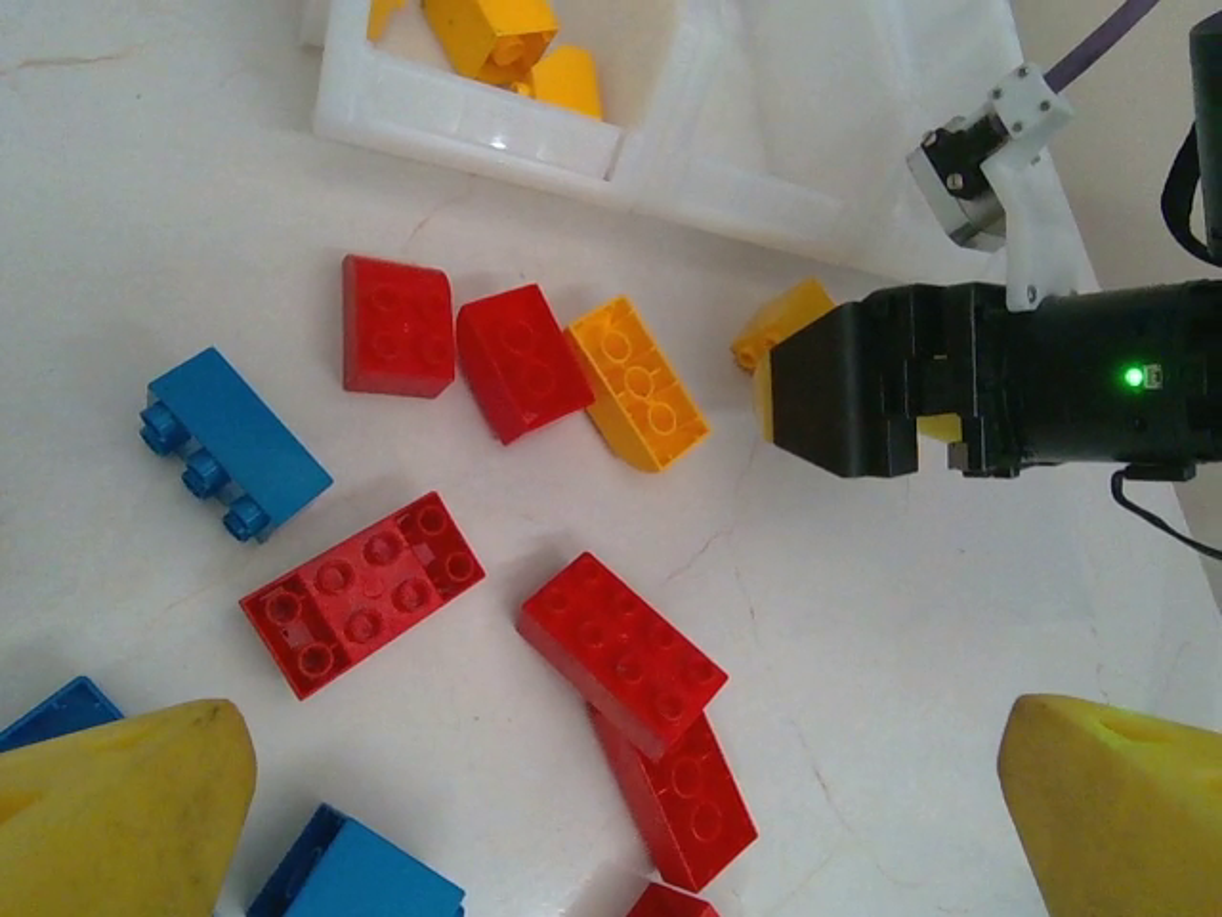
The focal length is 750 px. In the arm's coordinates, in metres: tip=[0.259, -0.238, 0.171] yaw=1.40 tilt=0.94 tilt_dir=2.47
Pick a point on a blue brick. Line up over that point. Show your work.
Blue brick: pixel (205, 419)
Spot straight below the gripper: (330, 731)
Offset right in the picture ≈ -0.048 m
Offset up in the picture ≈ 0.076 m
Picture right, in the arm's axes = (cos(yaw), sin(yaw)) = (cos(1.40), sin(1.40)) = (0.170, 0.985)
Picture up, in the arm's axes = (-sin(yaw), cos(yaw)) = (-0.985, 0.170)
Move = offset right × picture right + offset up × picture up = -0.048 × (0.170, 0.985) + 0.076 × (-0.985, 0.170) = (-0.083, -0.034) m
Goal = tip + move = (0.259, -0.238) + (-0.083, -0.034) = (0.176, -0.272) m
Distance to move = √((-0.083)² + (-0.034)²) = 0.090 m
Lined up before moving (within 0.02 m)? 0.090 ≥ 0.02, so no
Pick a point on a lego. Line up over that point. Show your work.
Lego: pixel (625, 660)
Spot straight below the gripper: (330, 731)
Offset right in the picture ≈ 0.078 m
Offset up in the picture ≈ 0.020 m
Picture right, in the arm's axes = (cos(yaw), sin(yaw)) = (cos(1.40), sin(1.40)) = (0.170, 0.985)
Picture up, in the arm's axes = (-sin(yaw), cos(yaw)) = (-0.985, 0.170)
Move = offset right × picture right + offset up × picture up = 0.078 × (0.170, 0.985) + 0.020 × (-0.985, 0.170) = (-0.006, 0.080) m
Goal = tip + move = (0.259, -0.238) + (-0.006, 0.080) = (0.253, -0.158) m
Distance to move = √((-0.006)² + 0.080²) = 0.080 m
Lined up before moving (within 0.02 m)? 0.080 ≥ 0.02, so no
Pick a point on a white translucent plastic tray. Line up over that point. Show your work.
White translucent plastic tray: pixel (766, 119)
Spot straight below the gripper: (330, 731)
Offset right in the picture ≈ 0.183 m
Offset up in the picture ≈ 0.300 m
Picture right, in the arm's axes = (cos(yaw), sin(yaw)) = (cos(1.40), sin(1.40)) = (0.170, 0.985)
Picture up, in the arm's axes = (-sin(yaw), cos(yaw)) = (-0.985, 0.170)
Move = offset right × picture right + offset up × picture up = 0.183 × (0.170, 0.985) + 0.300 × (-0.985, 0.170) = (-0.264, 0.231) m
Goal = tip + move = (0.259, -0.238) + (-0.264, 0.231) = (-0.005, -0.007) m
Distance to move = √((-0.264)² + 0.231²) = 0.351 m
Lined up before moving (within 0.02 m)? 0.351 ≥ 0.02, so no
